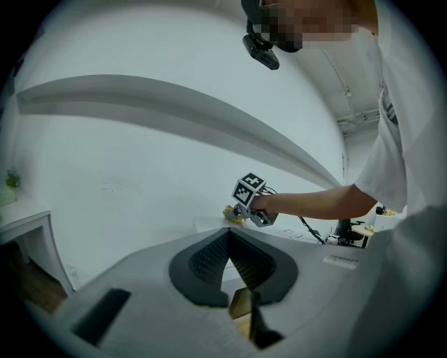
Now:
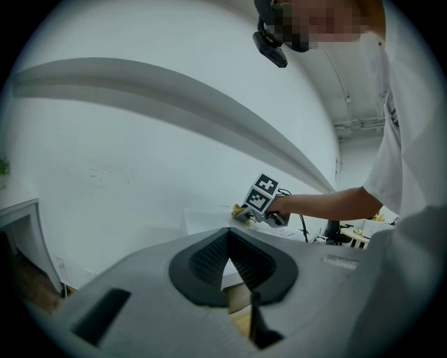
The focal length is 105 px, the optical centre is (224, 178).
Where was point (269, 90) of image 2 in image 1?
[269, 93]
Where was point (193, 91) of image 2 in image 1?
[194, 101]
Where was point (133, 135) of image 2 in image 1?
[139, 148]
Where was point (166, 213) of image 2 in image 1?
[176, 220]
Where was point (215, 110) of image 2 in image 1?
[217, 118]
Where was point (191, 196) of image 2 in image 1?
[199, 202]
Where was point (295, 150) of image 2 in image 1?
[299, 150]
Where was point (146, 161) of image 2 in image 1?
[154, 172]
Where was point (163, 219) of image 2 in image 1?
[172, 226]
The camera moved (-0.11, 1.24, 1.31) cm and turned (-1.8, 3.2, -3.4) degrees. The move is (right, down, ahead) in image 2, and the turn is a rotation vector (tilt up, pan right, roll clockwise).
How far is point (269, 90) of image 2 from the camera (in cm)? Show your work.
In image 1: (269, 93)
Lens distortion: too large to triangulate
Estimated depth ≈ 52.3 cm
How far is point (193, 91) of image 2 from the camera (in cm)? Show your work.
In image 1: (194, 101)
Lens distortion: too large to triangulate
Estimated depth ≈ 40.3 cm
